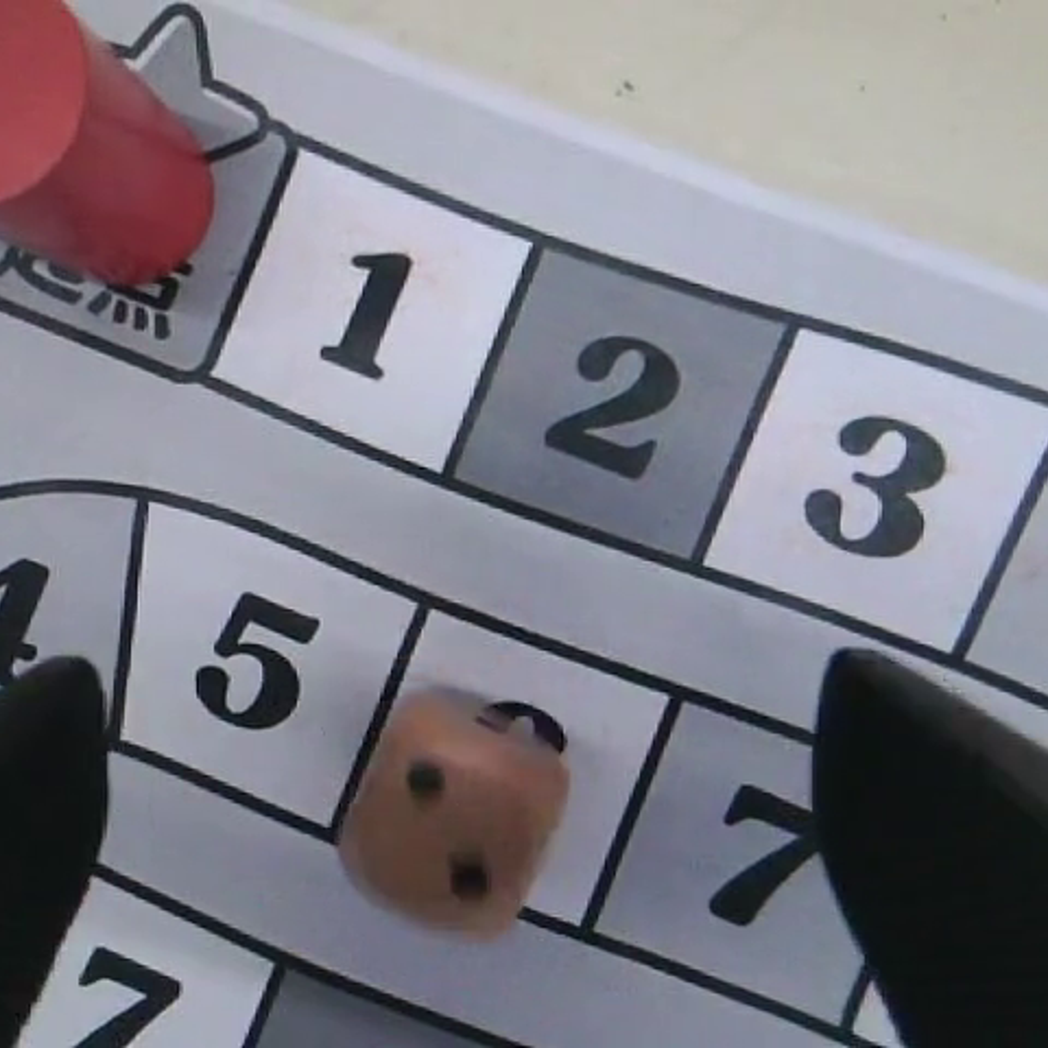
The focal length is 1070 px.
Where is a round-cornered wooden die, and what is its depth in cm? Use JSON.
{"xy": [455, 813], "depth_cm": 16.2}
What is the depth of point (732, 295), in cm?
18.7
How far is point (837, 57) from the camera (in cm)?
18.6
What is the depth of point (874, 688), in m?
0.10
